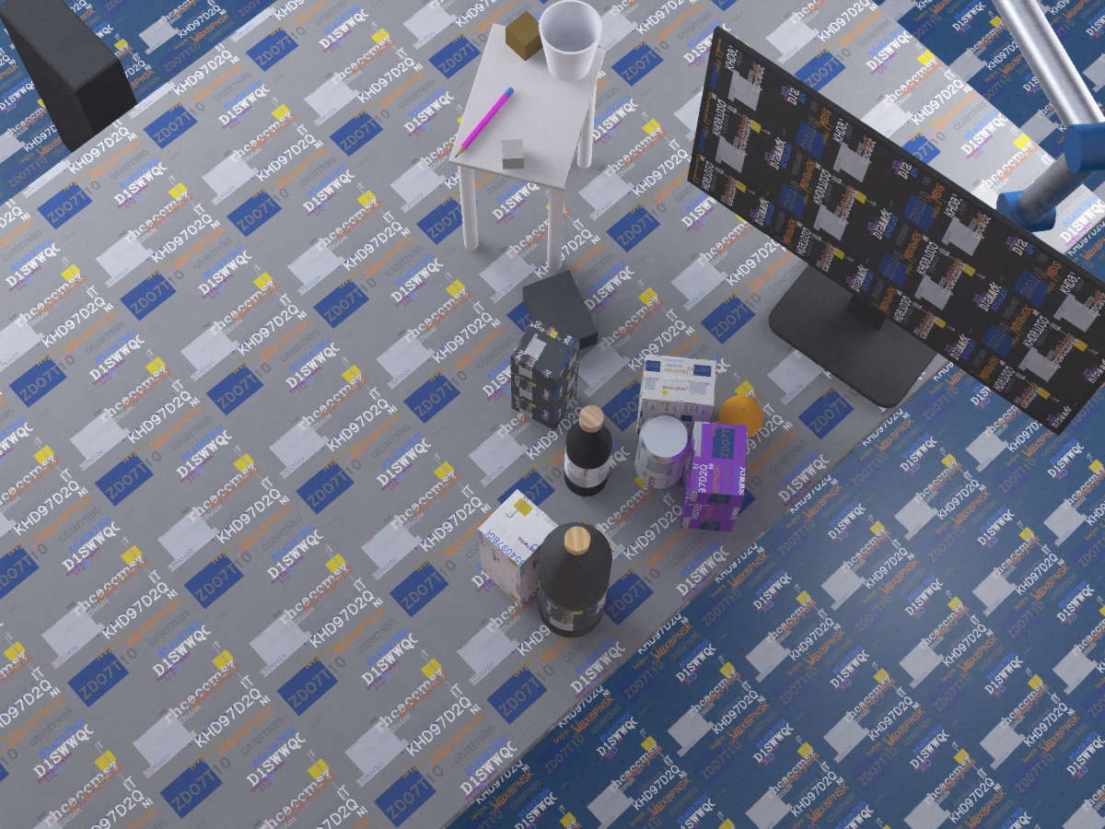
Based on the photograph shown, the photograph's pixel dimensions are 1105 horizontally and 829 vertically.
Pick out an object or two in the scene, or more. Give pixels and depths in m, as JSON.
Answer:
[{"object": "block", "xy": [512, 154], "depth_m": 2.216}]

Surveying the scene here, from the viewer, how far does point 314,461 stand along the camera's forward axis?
239.0 centimetres

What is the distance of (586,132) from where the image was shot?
2.453 metres

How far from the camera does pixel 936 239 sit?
2.142 metres

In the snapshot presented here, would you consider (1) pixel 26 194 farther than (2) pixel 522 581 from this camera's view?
Yes

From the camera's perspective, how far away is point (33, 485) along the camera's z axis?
237.2 centimetres

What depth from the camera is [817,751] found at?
3175 mm

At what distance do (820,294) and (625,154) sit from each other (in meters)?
0.355

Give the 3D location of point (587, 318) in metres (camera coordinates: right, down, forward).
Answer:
(0.049, -0.133, 2.425)

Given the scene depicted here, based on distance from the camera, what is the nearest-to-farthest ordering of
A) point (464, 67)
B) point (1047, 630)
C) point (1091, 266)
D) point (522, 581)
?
point (522, 581) → point (464, 67) → point (1047, 630) → point (1091, 266)

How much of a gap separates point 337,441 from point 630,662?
1.027 meters

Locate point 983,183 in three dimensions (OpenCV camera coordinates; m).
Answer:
(0.629, -0.336, 2.552)

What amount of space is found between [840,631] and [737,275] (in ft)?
3.295

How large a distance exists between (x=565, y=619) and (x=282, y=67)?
0.963 m

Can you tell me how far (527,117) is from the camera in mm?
2266

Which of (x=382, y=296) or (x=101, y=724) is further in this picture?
(x=382, y=296)

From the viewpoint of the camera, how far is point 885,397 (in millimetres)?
2422

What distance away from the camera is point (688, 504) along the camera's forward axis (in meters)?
2.264
